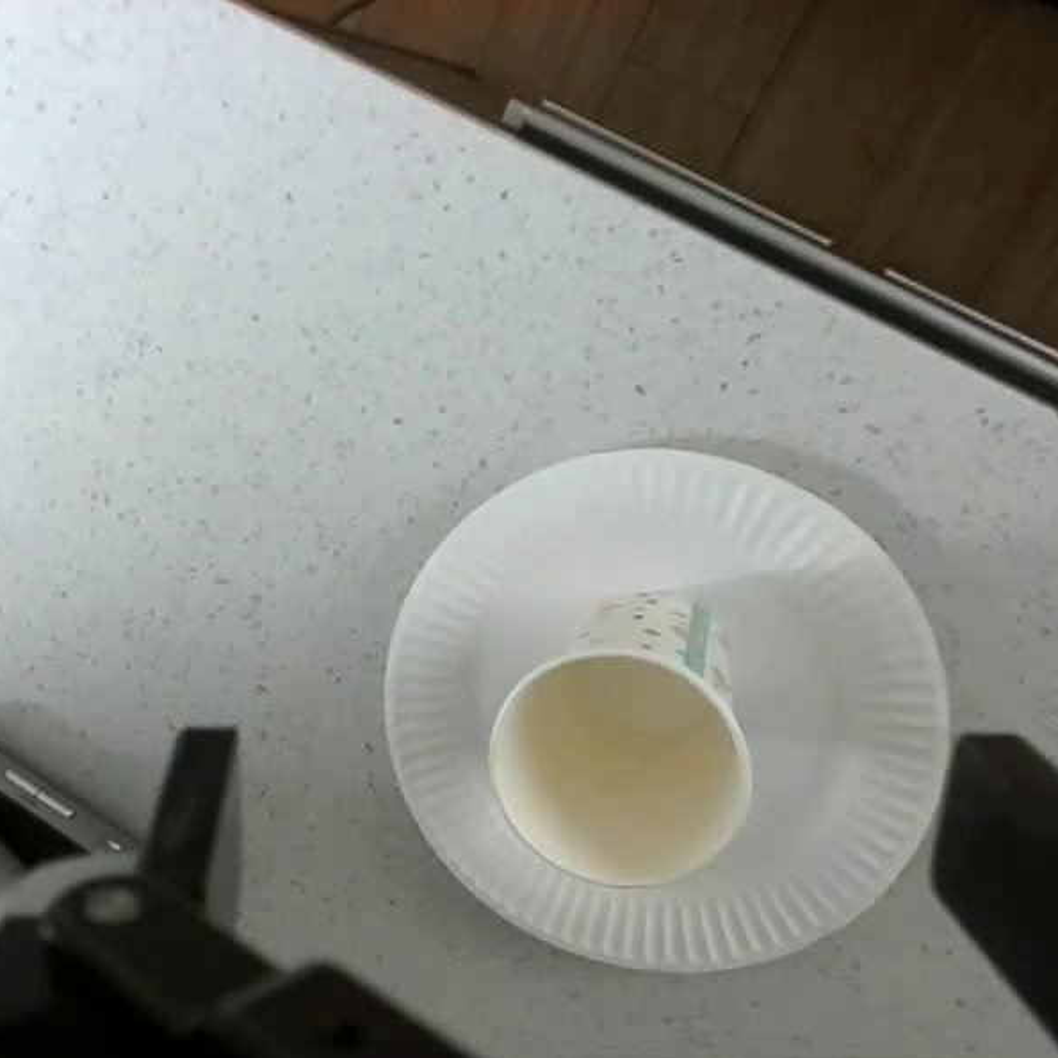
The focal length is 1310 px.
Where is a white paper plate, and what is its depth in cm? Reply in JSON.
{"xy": [638, 519], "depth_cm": 51.4}
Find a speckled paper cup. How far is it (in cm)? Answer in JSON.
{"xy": [622, 763], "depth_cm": 48.4}
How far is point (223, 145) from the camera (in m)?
0.530
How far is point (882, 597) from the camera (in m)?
0.492
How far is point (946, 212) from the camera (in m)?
1.285
